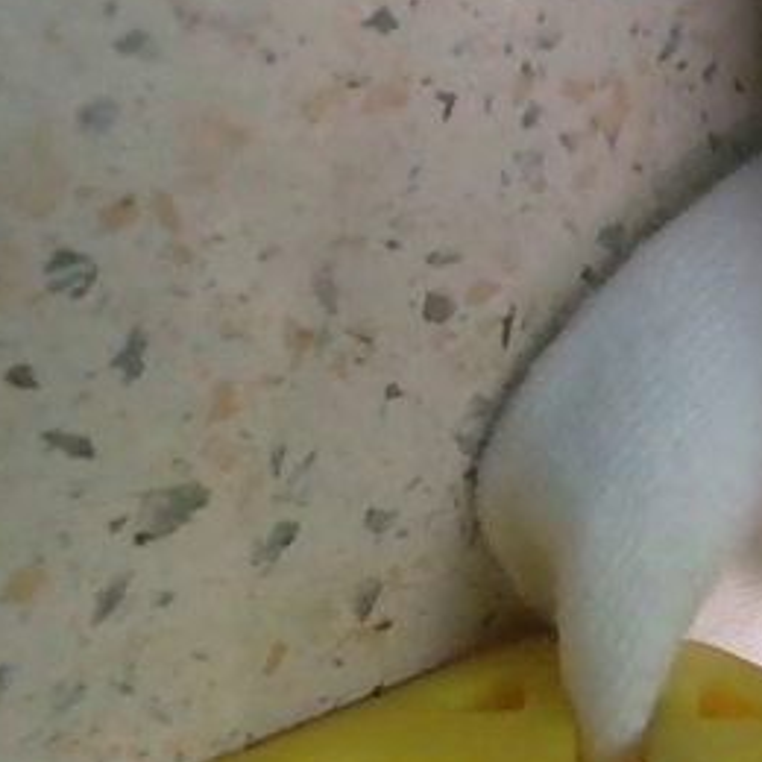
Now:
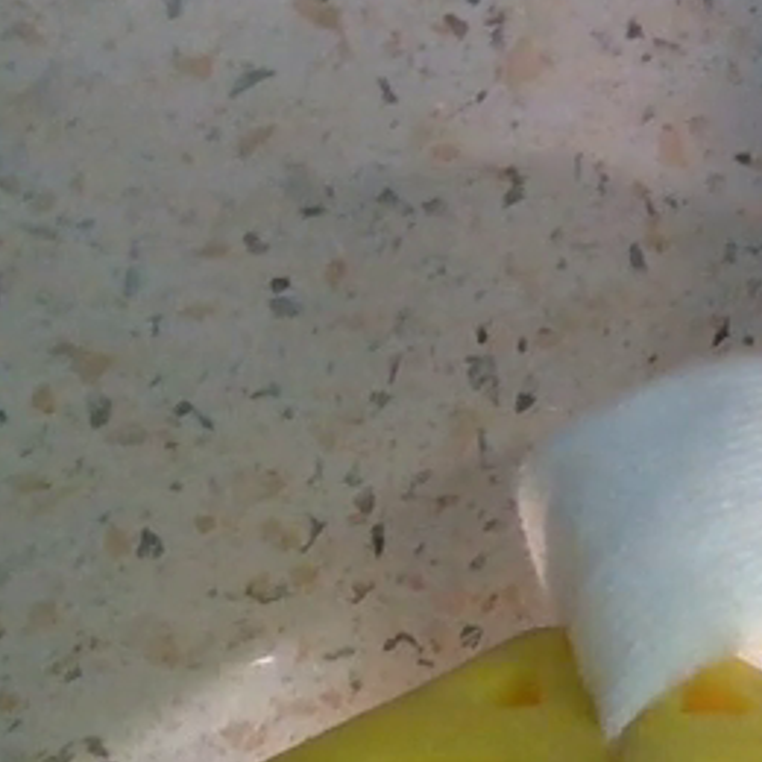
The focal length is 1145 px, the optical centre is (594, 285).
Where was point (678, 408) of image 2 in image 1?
moved
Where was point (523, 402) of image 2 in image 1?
out of view
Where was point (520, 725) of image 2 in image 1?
on the gripper
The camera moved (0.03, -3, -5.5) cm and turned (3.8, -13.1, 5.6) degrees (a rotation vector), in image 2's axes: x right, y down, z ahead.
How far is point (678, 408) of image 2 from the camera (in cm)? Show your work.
In image 1: it moved, so can't triangulate
Estimated depth ~ 8.5 cm
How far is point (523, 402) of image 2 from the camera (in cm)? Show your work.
In image 1: out of view, so can't triangulate
Estimated depth ~ 11.3 cm
